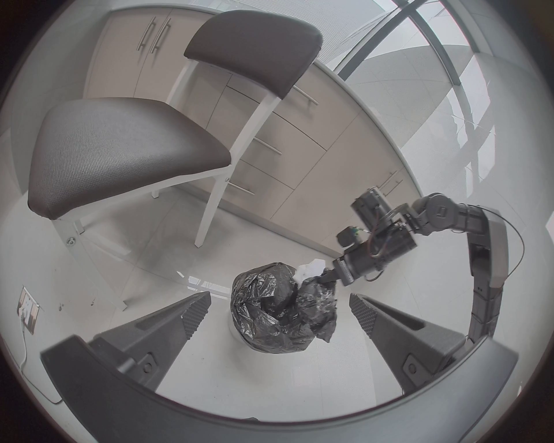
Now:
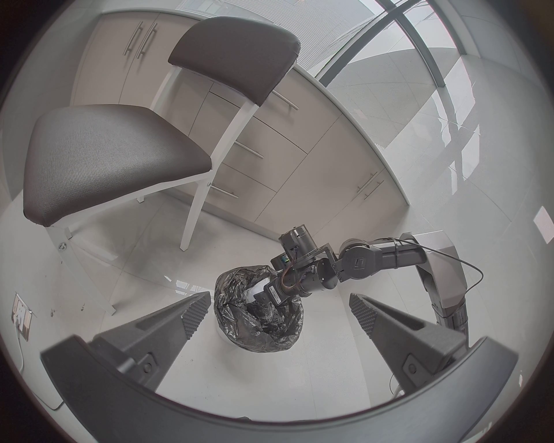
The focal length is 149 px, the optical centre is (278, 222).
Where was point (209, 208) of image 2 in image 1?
[225, 205]
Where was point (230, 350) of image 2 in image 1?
[242, 350]
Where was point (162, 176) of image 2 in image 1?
[181, 168]
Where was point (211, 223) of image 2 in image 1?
[227, 220]
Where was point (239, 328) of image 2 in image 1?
[256, 327]
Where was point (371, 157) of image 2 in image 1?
[390, 155]
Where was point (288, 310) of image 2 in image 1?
[304, 311]
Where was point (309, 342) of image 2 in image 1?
[321, 343]
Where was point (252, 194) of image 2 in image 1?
[268, 191]
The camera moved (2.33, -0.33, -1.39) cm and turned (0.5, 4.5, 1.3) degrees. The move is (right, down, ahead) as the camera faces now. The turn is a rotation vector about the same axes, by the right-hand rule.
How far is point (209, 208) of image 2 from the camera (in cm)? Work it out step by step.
Same point in image 1: (225, 205)
Lens distortion: small
Corrected for the turn = (225, 205) rotated by (-0.5, -4.5, -1.3) degrees = (211, 207)
Shift in x = 211 − 209 = 2 px, too small to triangulate
Depth ≈ 78.2 cm
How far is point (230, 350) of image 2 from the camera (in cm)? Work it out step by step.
Same point in image 1: (242, 350)
Lens distortion: too large to triangulate
Depth ≈ 41.4 cm
